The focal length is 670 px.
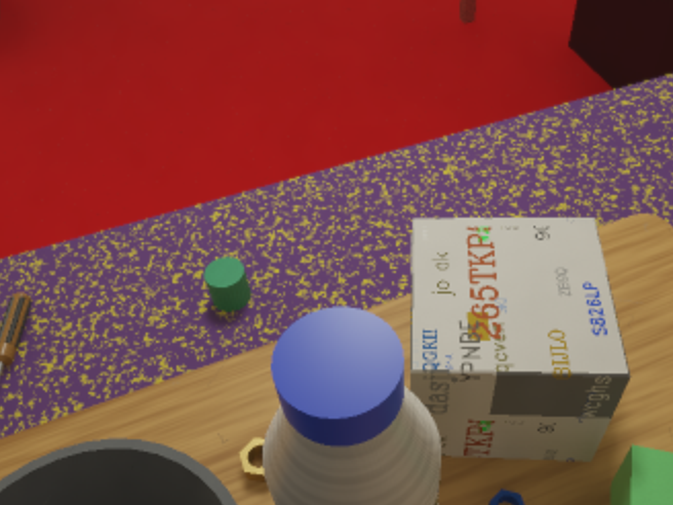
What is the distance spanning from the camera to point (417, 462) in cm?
16.7

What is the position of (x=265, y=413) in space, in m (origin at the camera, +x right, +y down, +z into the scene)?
(-0.033, 0.075, 0.307)

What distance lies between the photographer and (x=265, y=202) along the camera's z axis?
0.409 meters

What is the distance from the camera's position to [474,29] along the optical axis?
2020 millimetres

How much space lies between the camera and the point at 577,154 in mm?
412

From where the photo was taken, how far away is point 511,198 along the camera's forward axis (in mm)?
392

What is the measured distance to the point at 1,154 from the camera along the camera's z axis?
1.815 m

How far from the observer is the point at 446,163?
1.371 feet

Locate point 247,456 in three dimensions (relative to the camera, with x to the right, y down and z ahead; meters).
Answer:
(-0.038, 0.088, 0.284)

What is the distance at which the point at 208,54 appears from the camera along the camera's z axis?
206.4 cm

